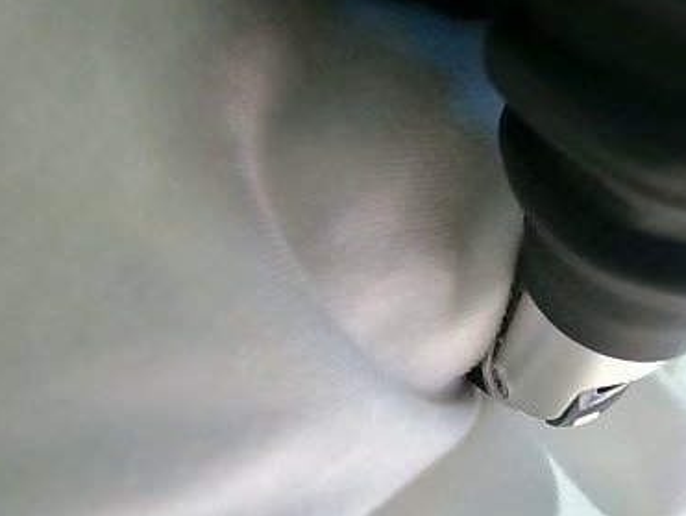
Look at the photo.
<question>What distance separates the point at (659,195) from the camera?</question>
<answer>Maybe 6.9 cm.</answer>
<question>What distance separates the point at (655,147) from the camera?</question>
<answer>Maybe 6.4 cm.</answer>
<question>What distance separates the point at (568,87) from the camera?</question>
<answer>Maybe 6.9 cm.</answer>
